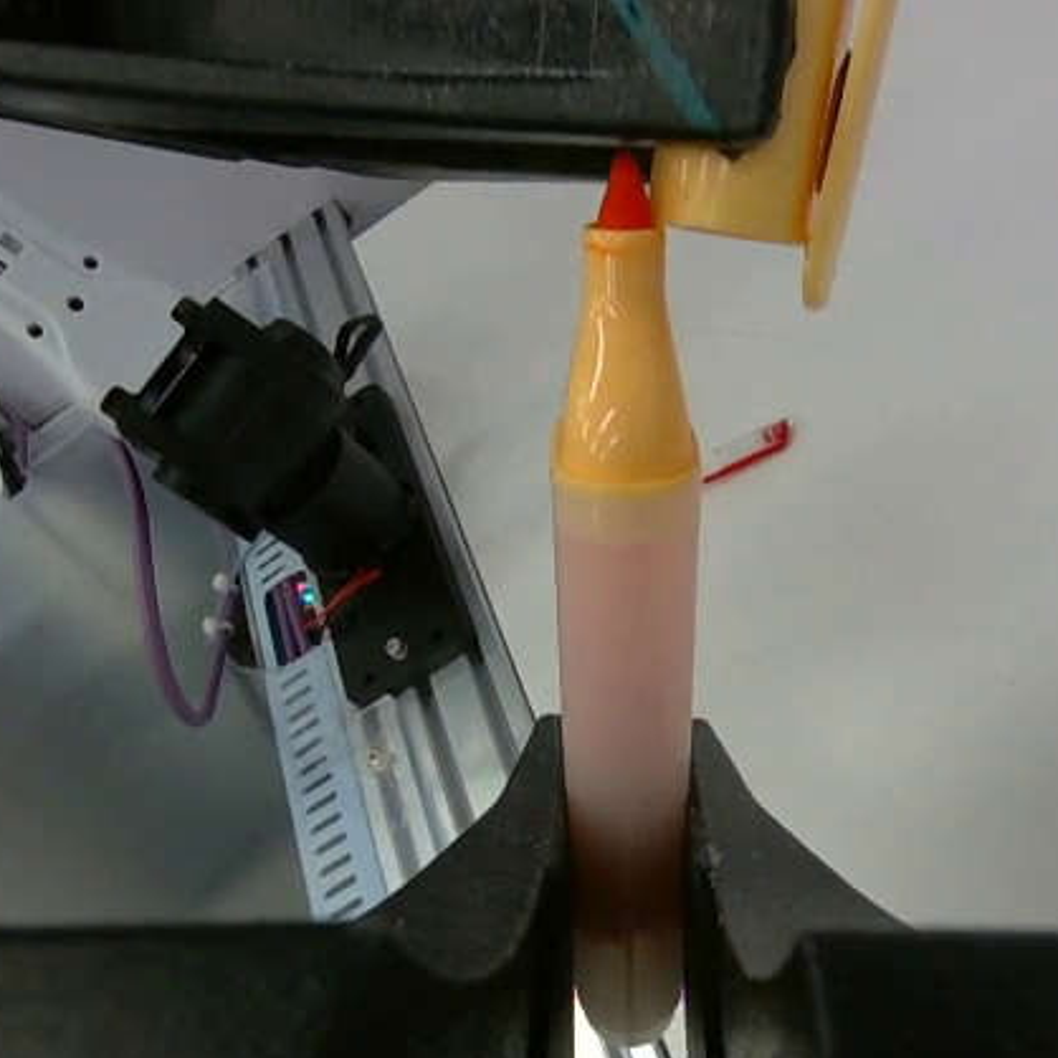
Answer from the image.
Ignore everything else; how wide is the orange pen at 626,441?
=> I'd estimate 1.3 centimetres.
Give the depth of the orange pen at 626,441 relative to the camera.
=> It's roughly 8.5 centimetres from the lens.
